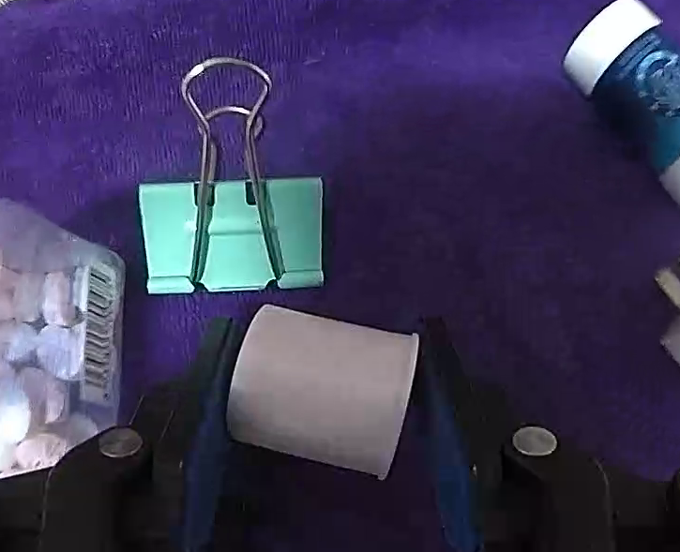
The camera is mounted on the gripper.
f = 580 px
Of the pair the point at [595, 261] and the point at [257, 394], the one farther out is the point at [595, 261].
The estimated depth of the point at [132, 269] from the camera is 13.2 cm.
As far as I can tell, the point at [63, 143] is 13.6 cm from the camera.
In this image, the depth of the point at [649, 214] is roughly 15.8 cm.
In this image, the depth of the point at [14, 80] is roughly 12.4 cm.
From the lens, the point at [251, 79] is about 15.0 cm away.
